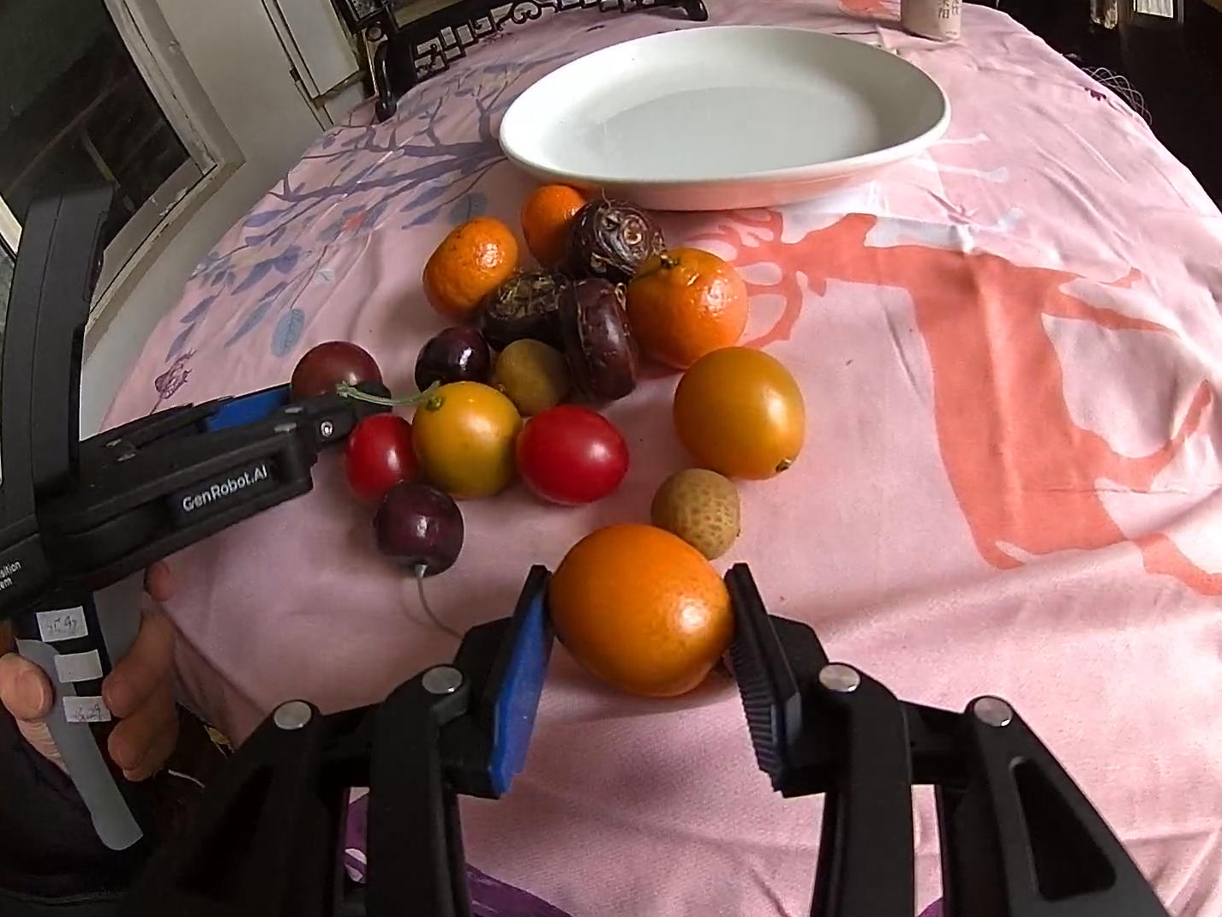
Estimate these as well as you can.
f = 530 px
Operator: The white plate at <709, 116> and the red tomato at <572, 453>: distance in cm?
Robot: 24.1 cm
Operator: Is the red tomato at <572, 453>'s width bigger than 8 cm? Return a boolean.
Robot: False
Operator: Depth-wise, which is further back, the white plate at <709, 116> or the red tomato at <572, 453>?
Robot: The white plate
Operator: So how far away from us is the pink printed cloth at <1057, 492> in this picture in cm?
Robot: 12.7 cm
